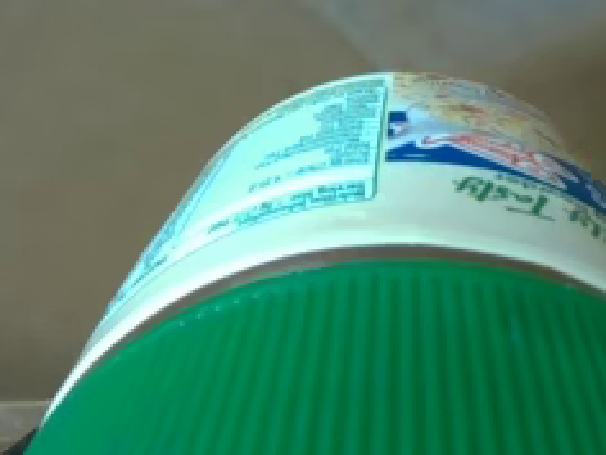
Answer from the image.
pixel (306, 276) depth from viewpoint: 71 millimetres
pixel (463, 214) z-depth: 76 millimetres
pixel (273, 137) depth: 103 millimetres
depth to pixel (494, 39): 190 millimetres
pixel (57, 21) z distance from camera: 223 millimetres
